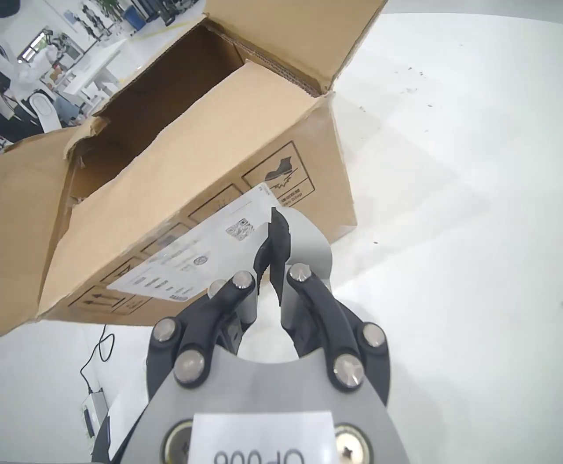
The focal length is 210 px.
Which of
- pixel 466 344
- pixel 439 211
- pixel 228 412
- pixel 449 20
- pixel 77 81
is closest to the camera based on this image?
pixel 228 412

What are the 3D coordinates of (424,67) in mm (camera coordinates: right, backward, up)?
(206, -265, 213)

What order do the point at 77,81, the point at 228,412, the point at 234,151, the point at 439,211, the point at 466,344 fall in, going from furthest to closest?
the point at 77,81
the point at 439,211
the point at 466,344
the point at 234,151
the point at 228,412

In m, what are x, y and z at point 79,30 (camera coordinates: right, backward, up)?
(-4.427, -4.220, 4.423)

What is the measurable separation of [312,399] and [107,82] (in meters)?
2.392

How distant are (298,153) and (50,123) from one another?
2369 mm

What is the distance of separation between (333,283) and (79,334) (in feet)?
5.861

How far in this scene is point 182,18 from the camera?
11.479ft

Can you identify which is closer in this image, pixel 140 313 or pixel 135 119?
pixel 140 313

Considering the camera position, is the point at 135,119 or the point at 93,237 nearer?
the point at 93,237

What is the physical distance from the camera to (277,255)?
0.354 ft

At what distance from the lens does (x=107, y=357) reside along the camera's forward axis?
1079mm

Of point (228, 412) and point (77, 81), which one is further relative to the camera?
point (77, 81)

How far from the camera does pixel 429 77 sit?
10.03 inches

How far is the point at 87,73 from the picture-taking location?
5.100ft

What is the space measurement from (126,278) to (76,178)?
0.176 meters

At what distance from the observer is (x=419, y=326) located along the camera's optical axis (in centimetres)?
16.9

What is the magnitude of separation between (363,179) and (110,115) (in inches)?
12.96

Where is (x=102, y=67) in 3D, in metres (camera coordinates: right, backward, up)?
(-1.228, -1.405, 1.126)

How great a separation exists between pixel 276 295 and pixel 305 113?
0.615ft

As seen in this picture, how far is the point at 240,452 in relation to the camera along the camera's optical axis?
42 mm

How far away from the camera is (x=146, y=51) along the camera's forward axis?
3.431m

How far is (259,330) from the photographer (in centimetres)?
22.7
